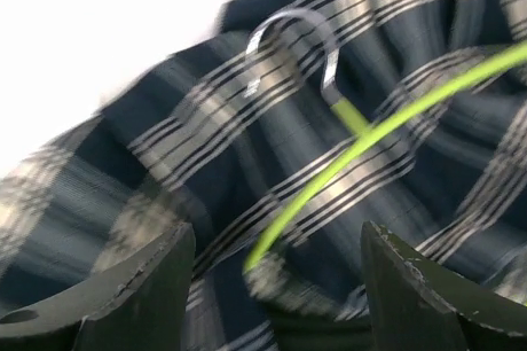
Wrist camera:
The side of the gripper that the glossy chromed metal hook at (x=332, y=56) is on is the right.
The z-distance from the camera to the plaid cloth at (x=480, y=182) is 10.7 inches.
The glossy chromed metal hook at (x=332, y=56) lies ahead of the gripper tips, along the gripper axis, by 5.7 inches.
The lateral offset of the plaid cloth at (x=480, y=182) from the gripper fingertips is 5.0 inches right.
